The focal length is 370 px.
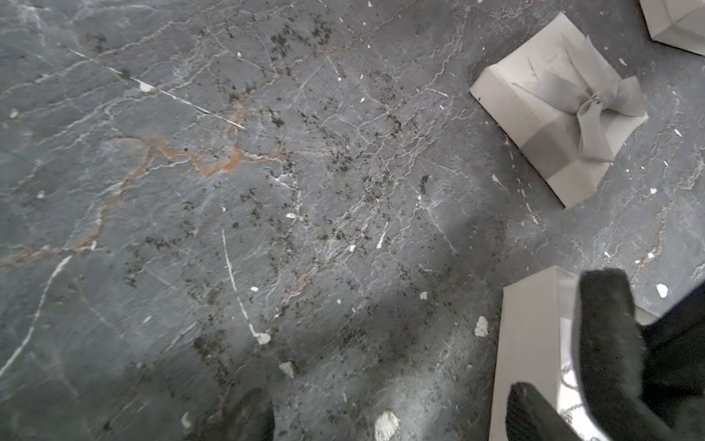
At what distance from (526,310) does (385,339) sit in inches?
2.15

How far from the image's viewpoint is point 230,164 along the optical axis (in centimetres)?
14.1

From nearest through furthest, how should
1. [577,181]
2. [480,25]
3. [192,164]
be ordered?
[192,164], [577,181], [480,25]

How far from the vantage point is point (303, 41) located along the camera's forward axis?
16.5 centimetres

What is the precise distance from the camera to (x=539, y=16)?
21.7cm

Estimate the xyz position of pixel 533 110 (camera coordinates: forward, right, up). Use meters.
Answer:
(0.164, 0.085, 0.048)

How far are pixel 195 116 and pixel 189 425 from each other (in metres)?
0.096

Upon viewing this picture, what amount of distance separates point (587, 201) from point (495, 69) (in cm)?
8.2

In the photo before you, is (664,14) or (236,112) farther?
(664,14)

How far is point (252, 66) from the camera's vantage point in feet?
0.509

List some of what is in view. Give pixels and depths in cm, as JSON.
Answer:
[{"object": "dark grey marbled table", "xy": [148, 173], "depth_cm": 13.4}, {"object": "ribbon bow", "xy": [593, 110], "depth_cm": 16.1}]

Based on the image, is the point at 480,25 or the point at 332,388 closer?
the point at 332,388

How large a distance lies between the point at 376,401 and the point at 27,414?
0.314 feet

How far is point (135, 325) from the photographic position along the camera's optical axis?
120 millimetres

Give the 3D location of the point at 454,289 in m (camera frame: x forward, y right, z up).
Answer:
(0.149, 0.042, -0.026)

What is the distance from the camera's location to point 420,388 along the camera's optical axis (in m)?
0.135

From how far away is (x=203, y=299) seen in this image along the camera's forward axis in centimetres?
12.7

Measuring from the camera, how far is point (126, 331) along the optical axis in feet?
0.392
